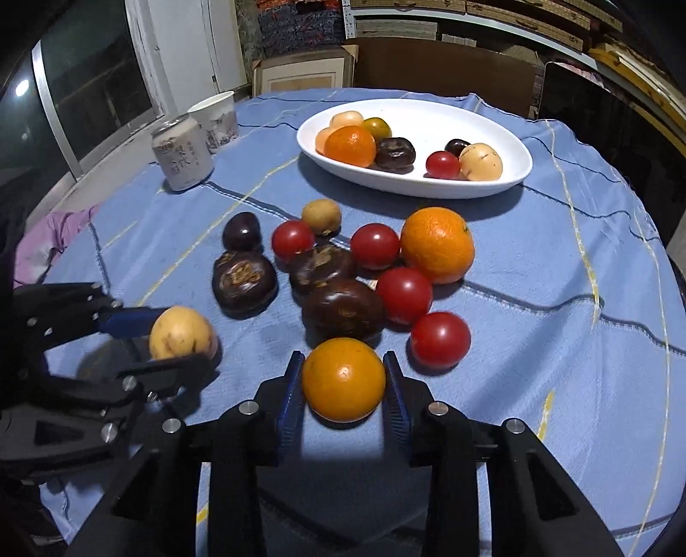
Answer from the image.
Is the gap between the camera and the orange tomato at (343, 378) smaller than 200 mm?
yes
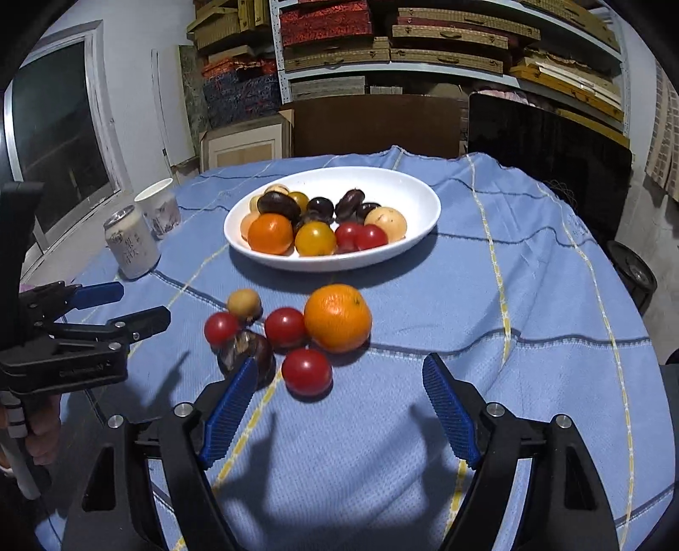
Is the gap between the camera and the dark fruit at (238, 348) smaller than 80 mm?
no
